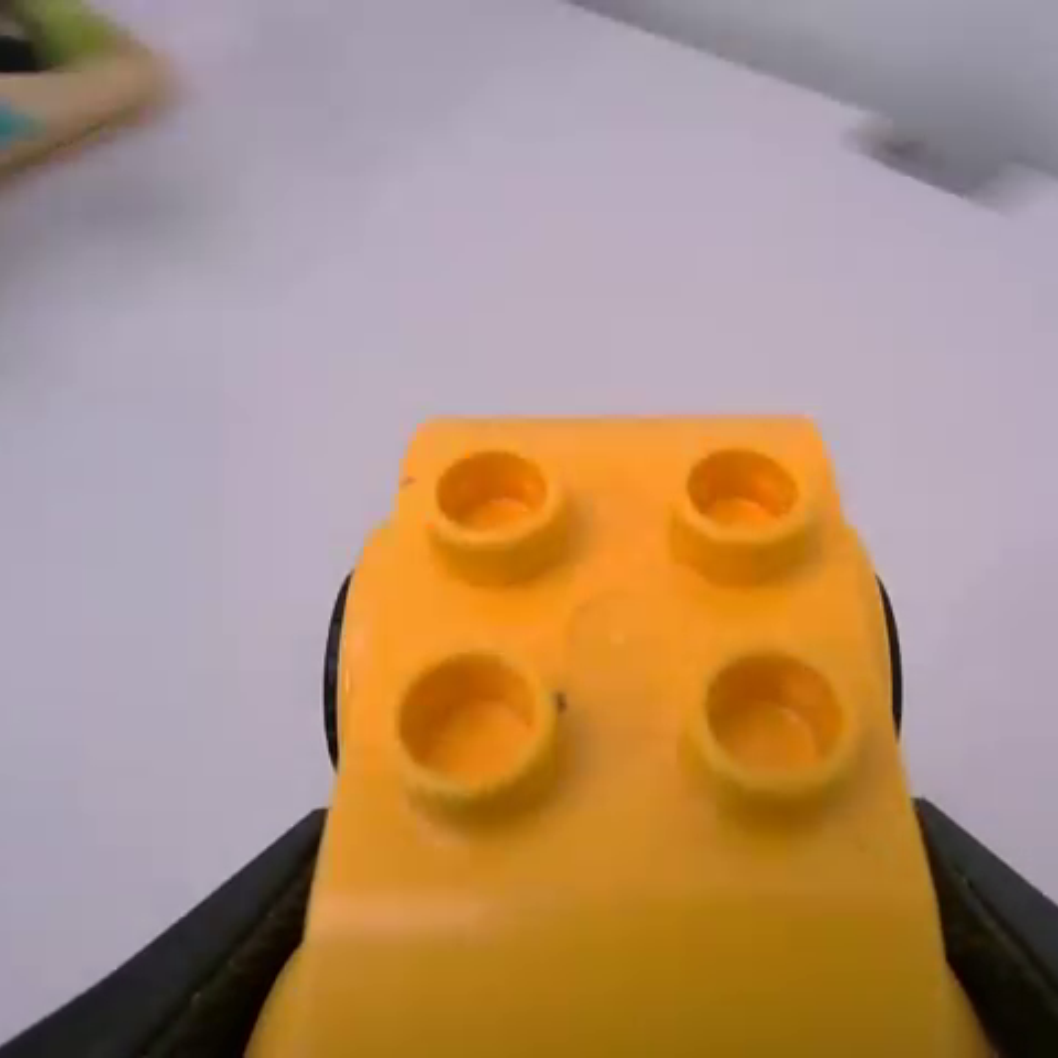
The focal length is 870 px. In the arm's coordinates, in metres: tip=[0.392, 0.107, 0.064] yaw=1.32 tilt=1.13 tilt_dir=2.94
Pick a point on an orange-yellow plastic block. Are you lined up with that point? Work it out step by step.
Orange-yellow plastic block: at (622, 832)
Spot straight below the gripper: (619, 856)
Offset right in the picture ≈ 0.003 m
Offset up in the picture ≈ -0.009 m (as if seen from straight overhead; perspective puts the point's pixel above the landing spot)
Picture right, in the arm's axes = (cos(yaw), sin(yaw)) = (cos(1.32), sin(1.32)) = (0.248, 0.969)
Picture up, in the arm's axes = (-sin(yaw), cos(yaw)) = (-0.969, 0.248)
Move = offset right × picture right + offset up × picture up = 0.003 × (0.248, 0.969) + (-0.009) × (-0.969, 0.248) = (0.009, 0.001) m
Target = tip + move = (0.392, 0.107) + (0.009, 0.001) = (0.401, 0.108) m
Length of the move = √(0.009² + 0.001²) = 0.009 m
Lined up (within 0.02 m)? 0.009 < 0.02, so yes
